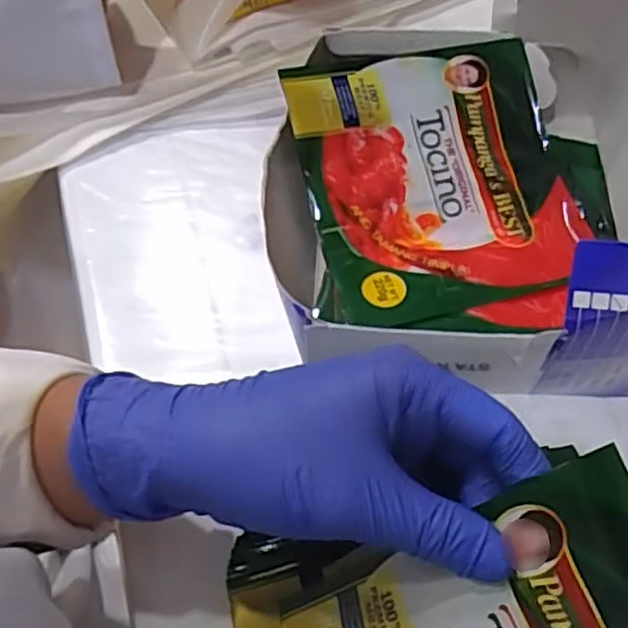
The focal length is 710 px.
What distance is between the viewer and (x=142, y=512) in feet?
0.835

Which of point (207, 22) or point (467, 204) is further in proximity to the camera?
point (207, 22)

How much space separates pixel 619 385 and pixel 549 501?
0.141 metres

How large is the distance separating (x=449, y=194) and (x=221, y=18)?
0.191m

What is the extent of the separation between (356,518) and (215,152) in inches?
11.23

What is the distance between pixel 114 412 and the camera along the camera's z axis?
24.8 centimetres

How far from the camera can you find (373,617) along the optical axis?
0.241 metres

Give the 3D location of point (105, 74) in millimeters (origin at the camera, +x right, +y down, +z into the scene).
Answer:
(-120, -139, 444)

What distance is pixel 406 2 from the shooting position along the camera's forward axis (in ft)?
1.634

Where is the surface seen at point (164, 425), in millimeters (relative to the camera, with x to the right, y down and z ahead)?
(-47, 37, 236)

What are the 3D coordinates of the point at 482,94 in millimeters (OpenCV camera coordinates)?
(95, -122, 394)

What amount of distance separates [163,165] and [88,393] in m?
0.215

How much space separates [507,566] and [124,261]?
0.889 ft

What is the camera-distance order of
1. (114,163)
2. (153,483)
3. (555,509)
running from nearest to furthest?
(555,509), (153,483), (114,163)

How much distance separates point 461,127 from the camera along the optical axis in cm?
39.8

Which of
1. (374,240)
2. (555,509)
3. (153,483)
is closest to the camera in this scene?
(555,509)

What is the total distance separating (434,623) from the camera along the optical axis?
0.748ft

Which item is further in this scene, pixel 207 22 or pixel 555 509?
pixel 207 22

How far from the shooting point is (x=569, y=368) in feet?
1.017

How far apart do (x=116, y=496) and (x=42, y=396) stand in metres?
0.049

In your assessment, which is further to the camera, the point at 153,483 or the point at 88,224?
the point at 88,224

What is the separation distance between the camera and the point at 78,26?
42.1 cm

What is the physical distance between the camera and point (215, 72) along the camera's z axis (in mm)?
472
